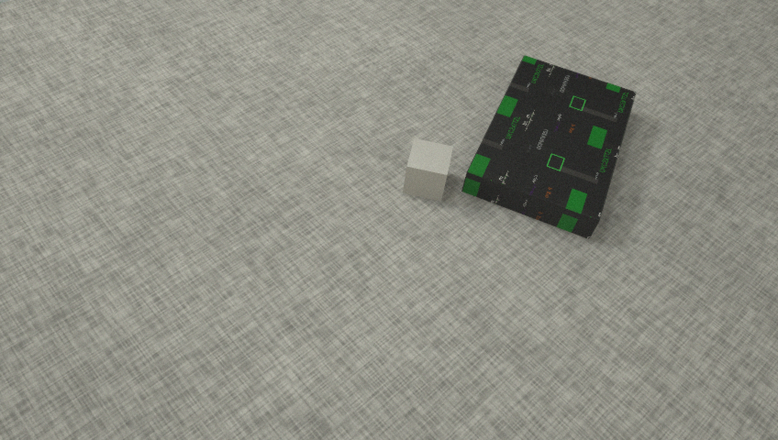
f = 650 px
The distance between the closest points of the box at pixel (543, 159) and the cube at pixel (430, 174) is 1.1 centimetres.
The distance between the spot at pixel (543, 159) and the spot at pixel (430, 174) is 7.4 centimetres.
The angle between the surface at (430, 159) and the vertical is 90°.
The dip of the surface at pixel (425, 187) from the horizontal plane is 90°.
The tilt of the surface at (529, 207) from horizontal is 90°.
